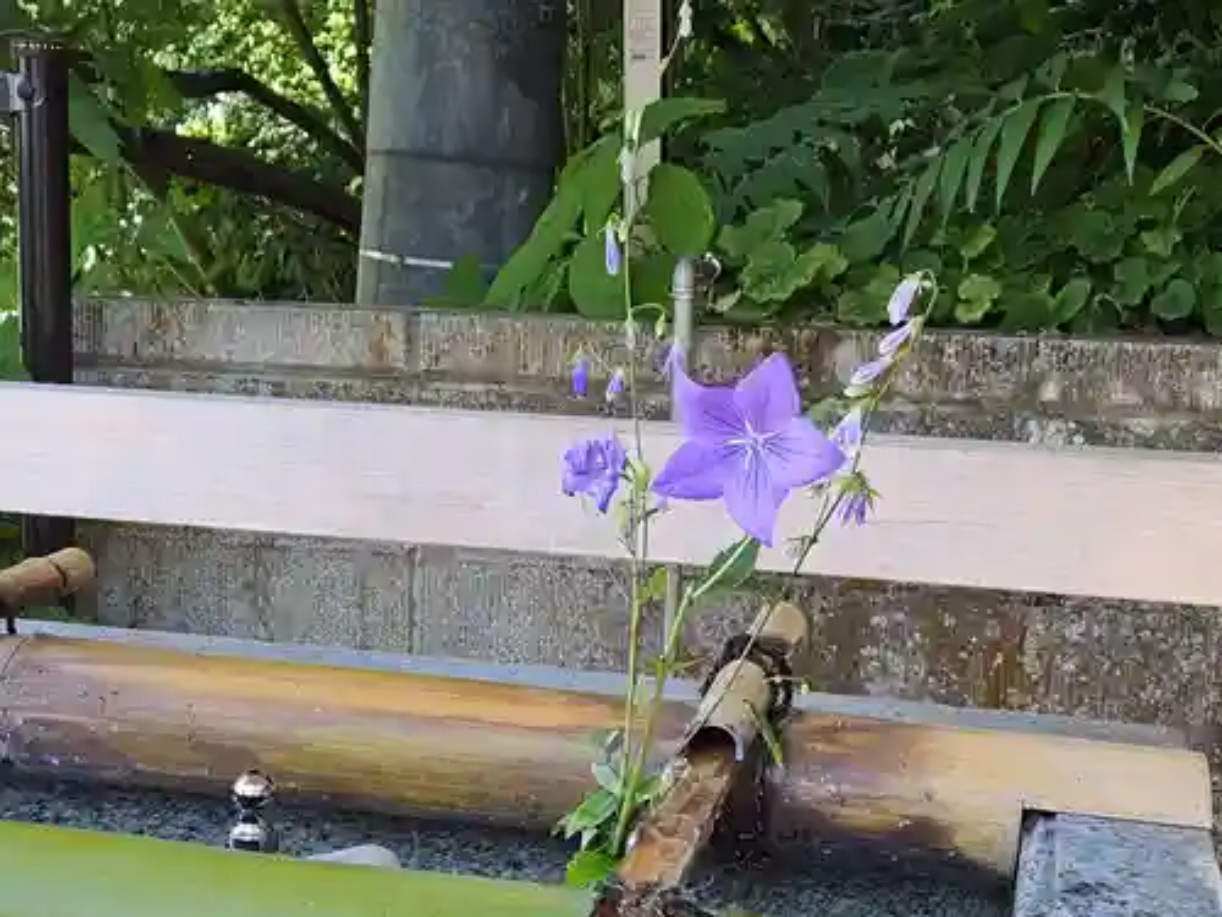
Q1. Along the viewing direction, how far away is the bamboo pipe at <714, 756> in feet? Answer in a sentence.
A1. The camera is 3.9 feet from the bamboo pipe at <714, 756>.

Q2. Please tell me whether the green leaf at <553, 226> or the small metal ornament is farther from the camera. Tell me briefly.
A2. the green leaf

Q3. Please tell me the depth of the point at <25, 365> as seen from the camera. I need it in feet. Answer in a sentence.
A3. Its depth is about 6.7 feet.

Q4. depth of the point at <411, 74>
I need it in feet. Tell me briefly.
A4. Estimated at 7.2 feet.

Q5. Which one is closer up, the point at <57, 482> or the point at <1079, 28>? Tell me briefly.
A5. The point at <57, 482>, I think.

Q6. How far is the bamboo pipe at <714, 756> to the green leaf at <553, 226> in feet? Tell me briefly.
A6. Roughly 2.9 feet.

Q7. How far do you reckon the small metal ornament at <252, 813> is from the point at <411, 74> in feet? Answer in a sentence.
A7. It comes to 3.4 feet.

